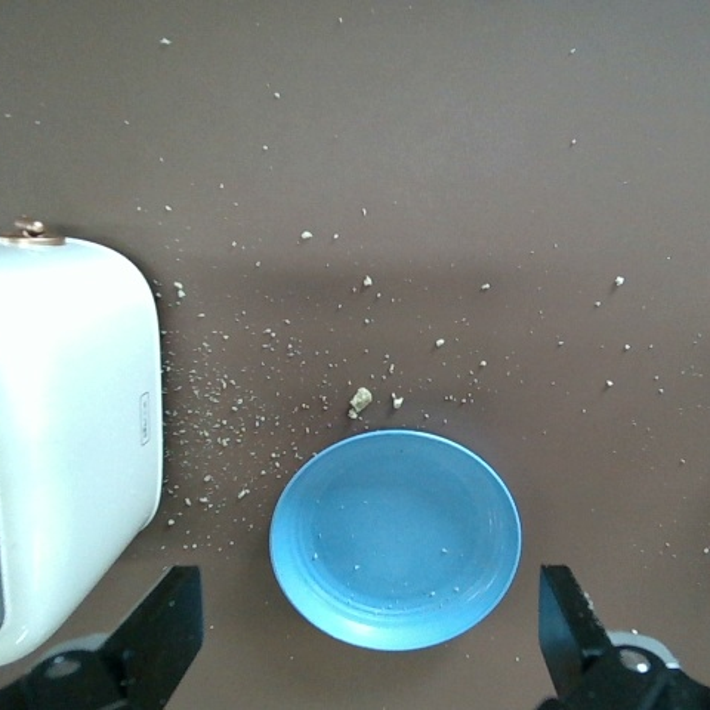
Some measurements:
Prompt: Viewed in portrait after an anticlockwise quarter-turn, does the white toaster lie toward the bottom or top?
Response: bottom

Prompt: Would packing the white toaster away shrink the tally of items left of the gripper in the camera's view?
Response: yes

